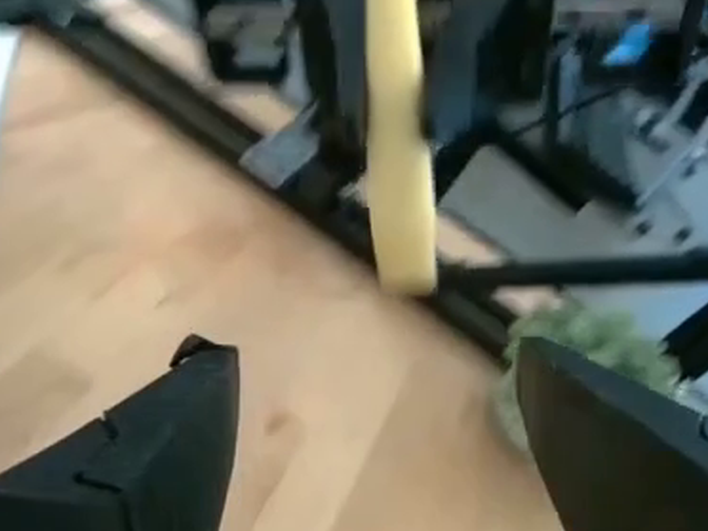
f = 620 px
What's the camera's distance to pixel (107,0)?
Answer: Looks like 74.0 centimetres.
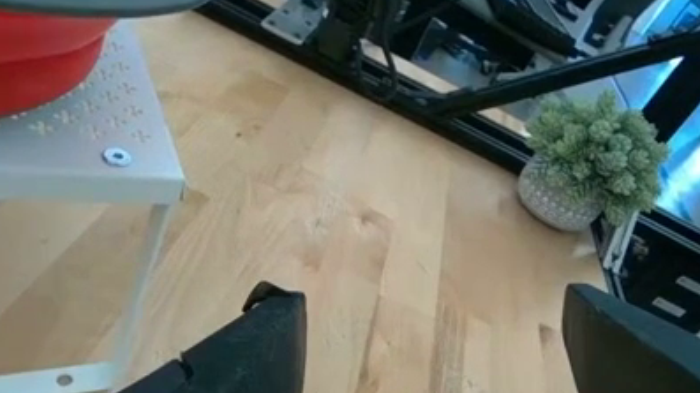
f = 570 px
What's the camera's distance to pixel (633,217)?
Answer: Looks like 58.9 centimetres.
